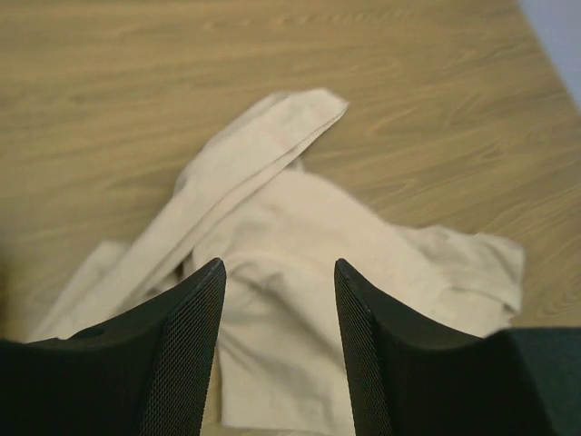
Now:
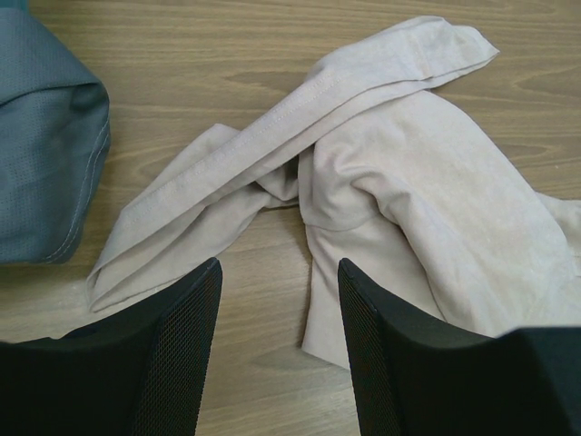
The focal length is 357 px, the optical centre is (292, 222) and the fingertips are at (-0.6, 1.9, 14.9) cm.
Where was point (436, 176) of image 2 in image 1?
[308, 241]
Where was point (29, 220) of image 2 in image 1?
out of view
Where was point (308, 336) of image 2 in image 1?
[226, 409]
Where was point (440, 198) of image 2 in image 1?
[315, 259]
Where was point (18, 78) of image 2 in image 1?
out of view
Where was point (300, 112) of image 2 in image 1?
[173, 226]
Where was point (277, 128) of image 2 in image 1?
[156, 245]
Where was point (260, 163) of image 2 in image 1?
[152, 273]
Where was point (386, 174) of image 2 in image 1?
[259, 260]
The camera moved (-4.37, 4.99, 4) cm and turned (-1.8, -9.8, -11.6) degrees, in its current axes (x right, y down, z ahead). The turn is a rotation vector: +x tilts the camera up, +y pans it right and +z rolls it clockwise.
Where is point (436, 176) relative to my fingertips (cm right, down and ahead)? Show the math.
Same point in image 1: (308, 241)
Lens distortion: small
Without the rotation = (308, 241) rotated by (1.8, 9.8, 11.6) degrees = (367, 239)
Disparity in x = 367 - 436 = -69 px
Pixels from centre = 367 - 292 = 75 px
Depth = (focal length * move right - pixels from centre * move ahead) / disparity = (357 * (-4.37) - 75 * 4) / (-69) = (-1560.09 - 300) / (-69) = -1860.09 / (-69) = 27.0 cm
Right of the camera = (x - centre x) * depth / focal length = (436 - 292) * 27.0 / 357 = 10.9 cm
Down from the camera = (y - centre y) * depth / focal length = (176 - 222) * 27.0 / 357 = -3.5 cm
From the fingertips = (right, down, depth) - fingertips = (10.9, -3.5, 27.0) - (-0.6, 1.9, 14.9) = (11.5, -5.4, 12.1) cm
Would the fingertips close on that exact spot? no
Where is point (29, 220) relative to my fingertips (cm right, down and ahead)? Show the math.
Same point in image 1: out of view, so can't triangulate
Depth by eye ~ 15.9 cm
Right of the camera ~ -11.9 cm
Down from the camera ~ -0.1 cm
From the fingertips = (right, down, depth) - fingertips = (-11.9, -0.1, 15.9) - (-0.6, 1.9, 14.9) = (-11.3, -2.0, 1.0) cm
Would the fingertips close on that exact spot? no
